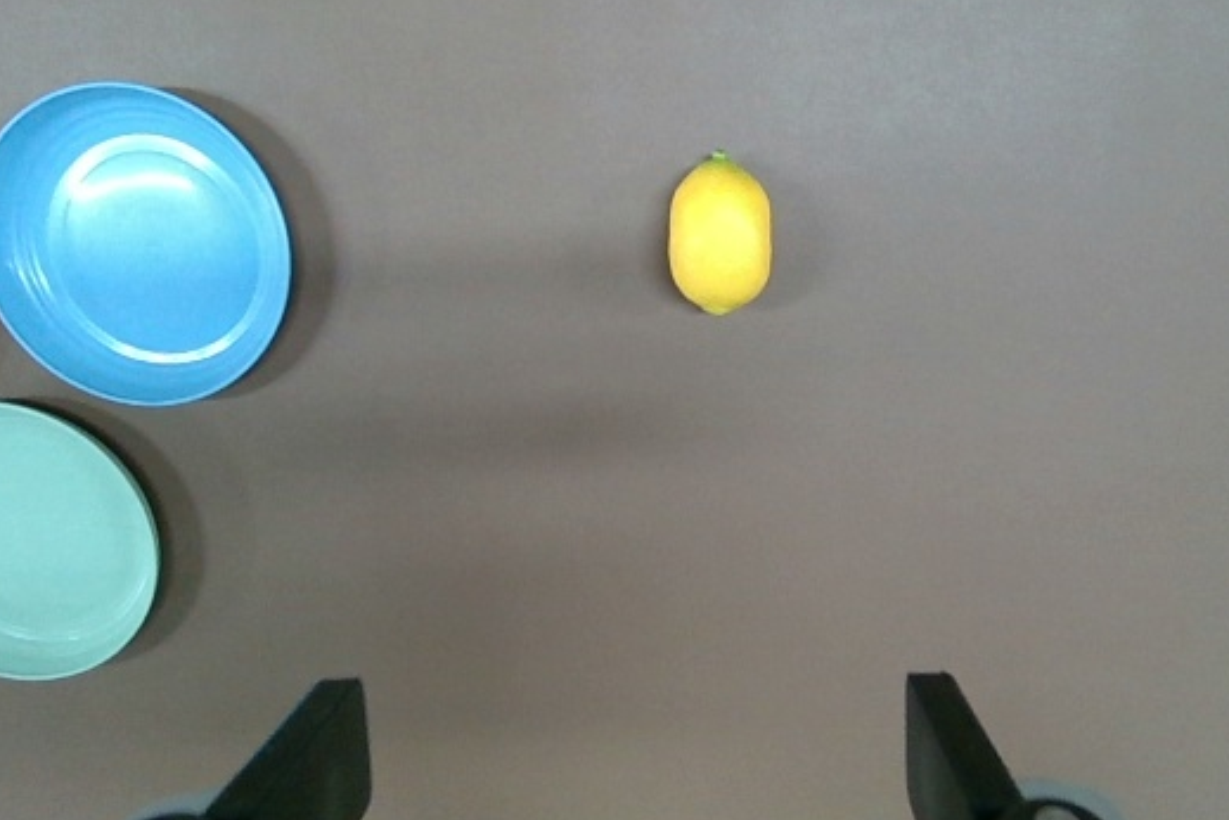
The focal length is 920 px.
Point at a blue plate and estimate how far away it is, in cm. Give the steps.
Position in the image: (129, 221)
Edges: (131, 84), (131, 401)
Span in the image = 401 − 84 = 317 px
True span ≈ 19.5 cm
Distance = focal length × true span ÷ span in the image = 920 × 19.5 ÷ 317 = 56.6 cm
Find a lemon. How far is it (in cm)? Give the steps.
Position in the image: (723, 214)
Edges: (719, 152), (719, 314)
Span in the image = 314 − 152 = 162 px
True span ≈ 9.1 cm
Distance = focal length × true span ÷ span in the image = 920 × 9.1 ÷ 162 = 51.7 cm
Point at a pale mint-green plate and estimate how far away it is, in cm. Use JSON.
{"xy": [43, 517], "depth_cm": 61.1}
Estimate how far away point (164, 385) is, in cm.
57.6
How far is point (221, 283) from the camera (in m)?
0.570
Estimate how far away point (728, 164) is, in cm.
51.7
